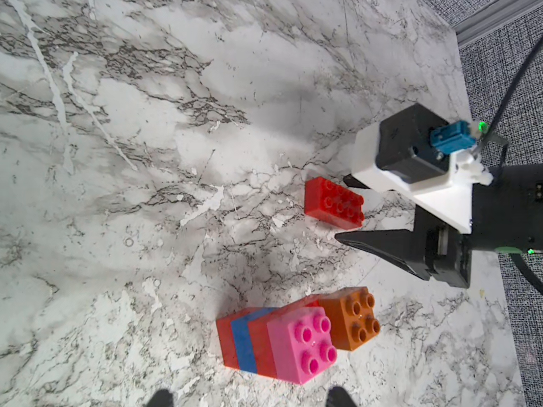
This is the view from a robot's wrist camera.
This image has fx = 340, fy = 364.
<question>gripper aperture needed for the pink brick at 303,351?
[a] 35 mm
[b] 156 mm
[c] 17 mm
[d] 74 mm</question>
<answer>a</answer>
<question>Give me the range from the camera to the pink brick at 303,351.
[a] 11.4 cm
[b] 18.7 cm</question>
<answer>b</answer>
